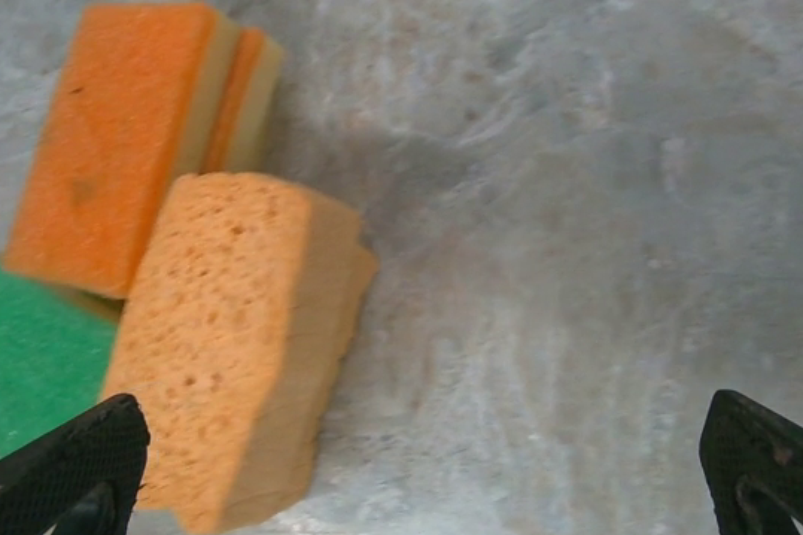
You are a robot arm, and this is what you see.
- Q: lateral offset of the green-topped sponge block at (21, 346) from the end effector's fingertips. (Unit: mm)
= left: 167
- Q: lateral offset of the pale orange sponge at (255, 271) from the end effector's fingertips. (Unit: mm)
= left: 52
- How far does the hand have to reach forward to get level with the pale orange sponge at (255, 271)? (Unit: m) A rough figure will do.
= 0.08
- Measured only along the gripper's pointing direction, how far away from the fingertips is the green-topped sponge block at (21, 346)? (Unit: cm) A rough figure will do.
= 12
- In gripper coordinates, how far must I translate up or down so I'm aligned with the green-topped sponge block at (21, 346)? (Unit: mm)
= down: 83
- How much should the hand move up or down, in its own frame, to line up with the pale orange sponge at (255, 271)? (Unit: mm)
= down: 23
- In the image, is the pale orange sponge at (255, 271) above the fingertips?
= yes
